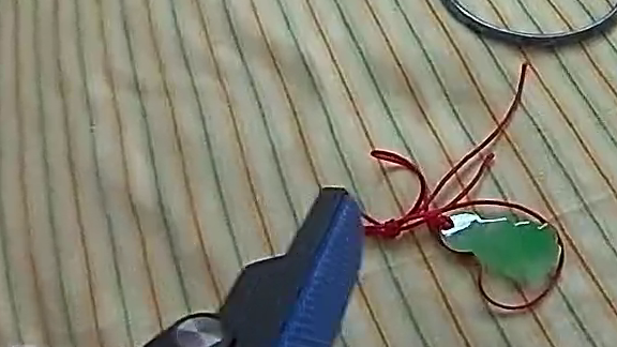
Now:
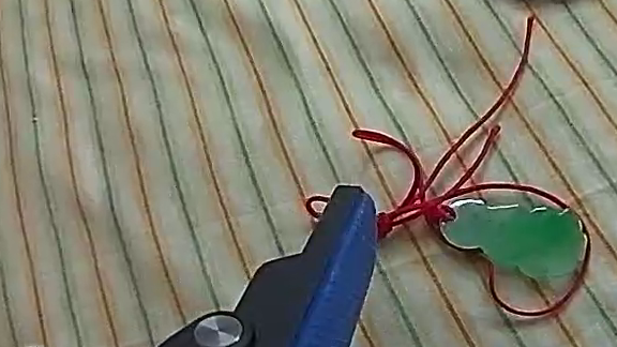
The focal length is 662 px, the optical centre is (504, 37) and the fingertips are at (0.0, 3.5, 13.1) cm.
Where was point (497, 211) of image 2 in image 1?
[488, 223]
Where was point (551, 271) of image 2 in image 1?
[529, 274]
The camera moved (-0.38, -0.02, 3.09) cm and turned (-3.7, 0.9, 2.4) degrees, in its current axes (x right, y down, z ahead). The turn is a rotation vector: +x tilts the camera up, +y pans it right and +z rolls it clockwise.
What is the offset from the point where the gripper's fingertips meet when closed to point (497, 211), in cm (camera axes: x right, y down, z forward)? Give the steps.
Same point in image 1: (488, 223)
Lens distortion: small
Without the rotation = (488, 223) rotated by (3.7, -0.9, -2.4) degrees = (485, 178)
Disparity in y = 178 - 211 = -33 px
Pixels from centre = 178 - 37 = 141 px
Depth = (focal length * move down - pixels from centre * move ahead) / disparity = (662 * (-0.02) - 141 * 3.09) / (-33) = (-13.24 - 435.69) / (-33) = -448.93 / (-33) = 13.6 cm
Right of the camera = (x - centre x) * depth / focal length = (497 - 504) * 13.6 / 662 = -0.1 cm
Down from the camera = (y - centre y) * depth / focal length = (211 - 37) * 13.6 / 662 = 3.6 cm
Offset = (right, down, depth) - fingertips = (-0.1, 3.6, 13.6) - (0.0, 3.5, 13.1) = (-0.1, 0.1, 0.5) cm
Between the fingers? yes
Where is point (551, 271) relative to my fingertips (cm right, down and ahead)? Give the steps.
Same point in image 1: (529, 274)
Lens distortion: small
Without the rotation = (529, 274) rotated by (3.7, -0.9, -2.4) degrees = (527, 226)
Disparity in y = 226 - 271 = -45 px
Pixels from centre = 226 - 37 = 189 px
Depth = (focal length * move down - pixels from centre * move ahead) / disparity = (662 * (-0.02) - 189 * 3.09) / (-45) = (-13.24 - 584.01) / (-45) = -597.25 / (-45) = 13.3 cm
Right of the camera: about 1.0 cm
Down from the camera: about 4.9 cm
Offset = (right, down, depth) - fingertips = (1.0, 4.9, 13.3) - (0.0, 3.5, 13.1) = (1.0, 1.4, 0.2) cm
Between the fingers? maybe
